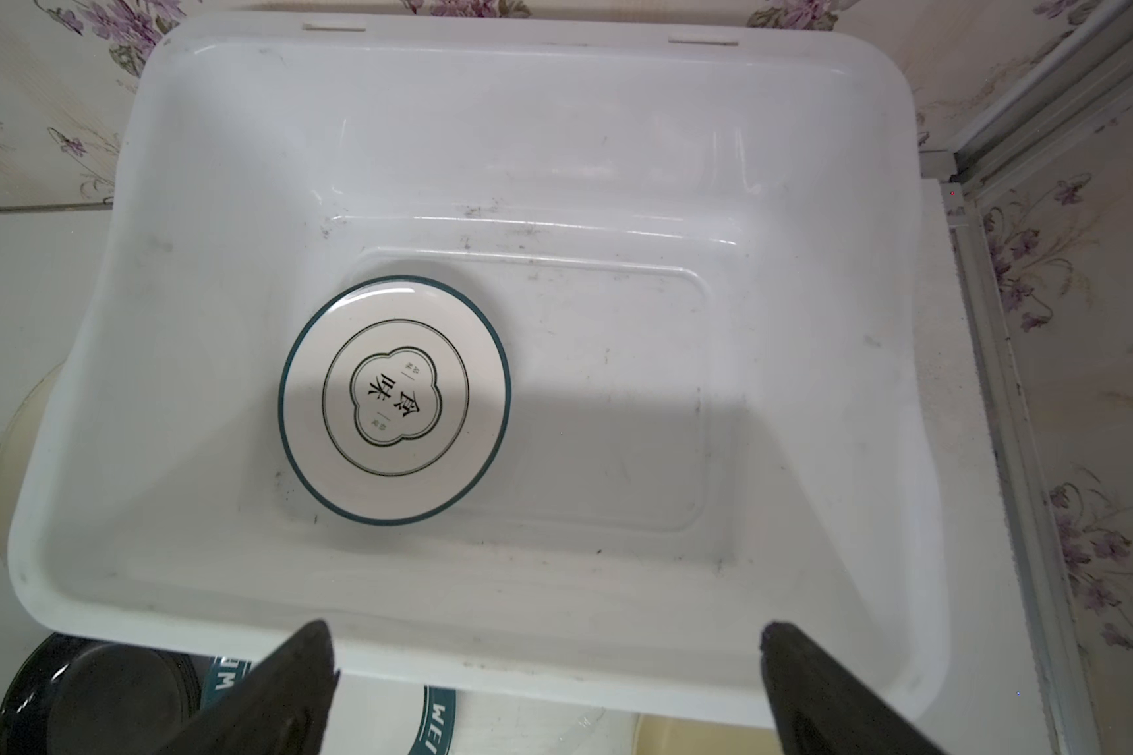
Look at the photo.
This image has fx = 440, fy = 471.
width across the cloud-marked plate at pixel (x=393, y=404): 17.7 cm.
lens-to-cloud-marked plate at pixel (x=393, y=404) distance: 34.6 cm.
